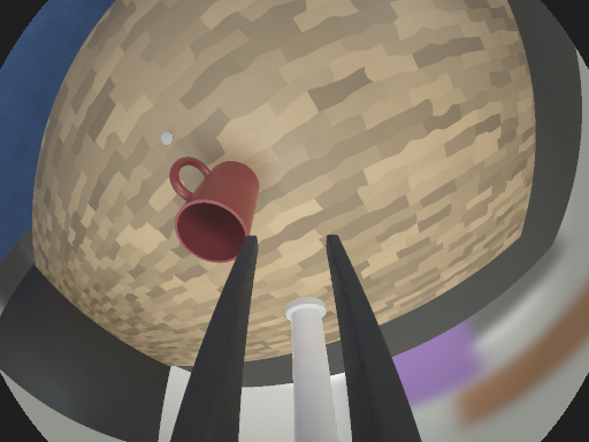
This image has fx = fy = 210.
Out of the mug at (212, 221) and the spot at pixel (503, 223), closest to the camera is the mug at (212, 221).
Seen from the camera, the coin at (167, 138) lies at a depth of 21.7 centimetres.
Of the spot at pixel (371, 254) and the spot at pixel (260, 200), the one in front from the camera's view is the spot at pixel (260, 200).
The spot at pixel (457, 177) has a depth from the camera of 26.8 centimetres.
Judging by eye, the spot at pixel (246, 153) is 24.2 centimetres from the camera.
The camera is separated from the spot at pixel (165, 88) by 18.1 centimetres.
From the viewpoint of this photo, the spot at pixel (361, 97) is 20.6 centimetres away.
The distance from the spot at pixel (260, 200) to the coin at (167, 138) is 15.5 centimetres.
